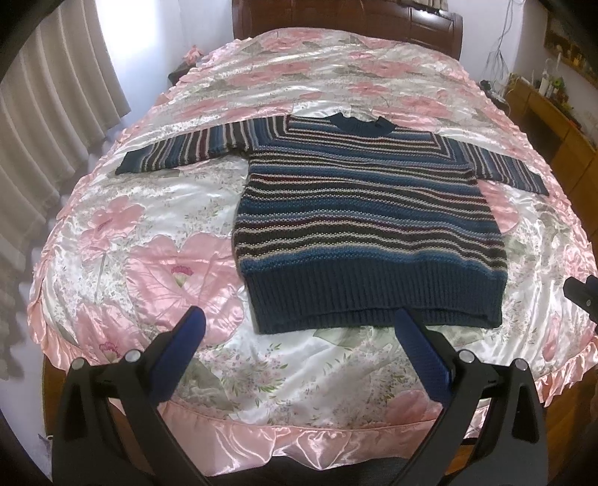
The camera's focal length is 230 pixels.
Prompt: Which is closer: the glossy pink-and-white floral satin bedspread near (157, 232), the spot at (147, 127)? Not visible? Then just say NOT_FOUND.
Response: glossy pink-and-white floral satin bedspread near (157, 232)

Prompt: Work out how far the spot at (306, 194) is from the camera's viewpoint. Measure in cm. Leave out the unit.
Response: 37.5

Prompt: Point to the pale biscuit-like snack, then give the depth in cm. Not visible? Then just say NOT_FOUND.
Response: NOT_FOUND

